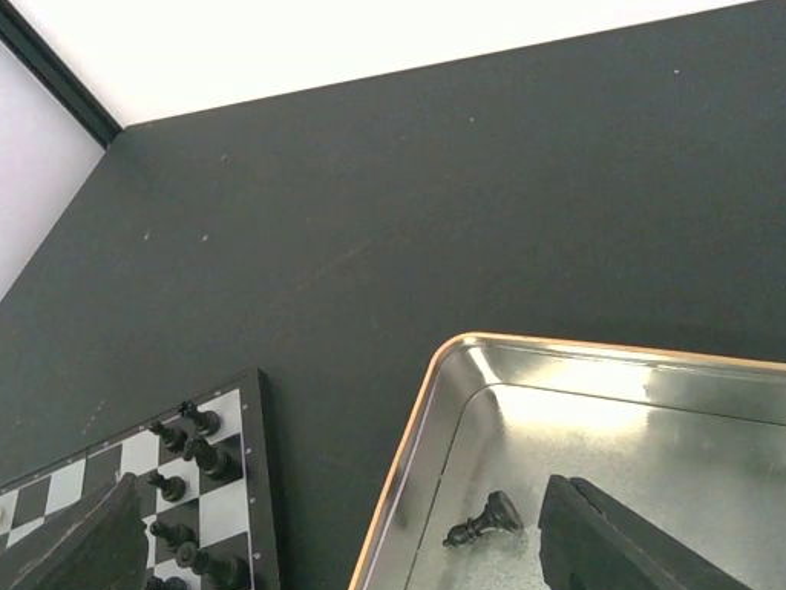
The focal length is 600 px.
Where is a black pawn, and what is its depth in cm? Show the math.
Pixel: (227, 572)
Edge pixels: (178, 549), (248, 584)
Apparent span = sqrt((248 - 178)^2 + (584 - 549)^2) = 78 px
True span ≈ 4.1 cm
Depth = focal length * true span / apparent span = 600 * 4.1 / 78 = 31.5 cm
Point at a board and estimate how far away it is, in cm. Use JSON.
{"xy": [227, 511], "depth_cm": 33.8}
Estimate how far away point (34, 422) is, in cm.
50.0
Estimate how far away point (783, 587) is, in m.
0.220
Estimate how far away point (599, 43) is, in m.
0.447
